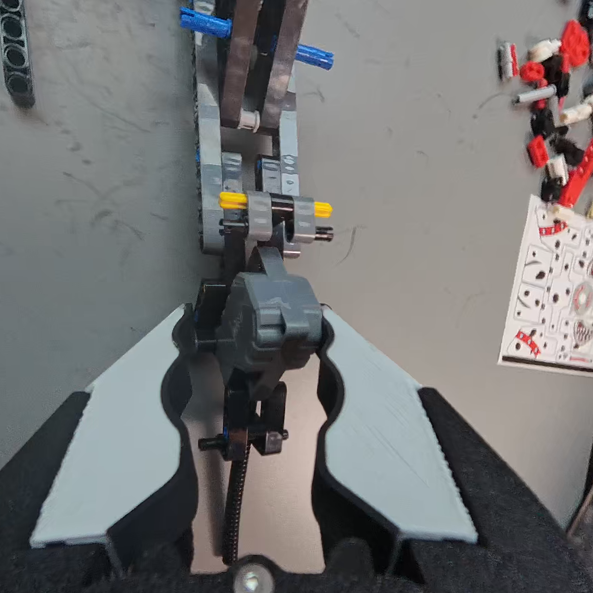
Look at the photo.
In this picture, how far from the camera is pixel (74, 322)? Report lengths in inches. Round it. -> Pixel (74, 322) appears at a camera distance of 5 inches.
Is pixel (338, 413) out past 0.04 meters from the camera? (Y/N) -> Y
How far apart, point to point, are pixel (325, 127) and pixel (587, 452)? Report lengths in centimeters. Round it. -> The straight-line distance between pixel (325, 127) and pixel (587, 452) is 33 centimeters.
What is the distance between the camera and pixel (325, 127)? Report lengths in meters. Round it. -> The depth of pixel (325, 127) is 0.18 meters.
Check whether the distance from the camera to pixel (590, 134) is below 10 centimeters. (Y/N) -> N
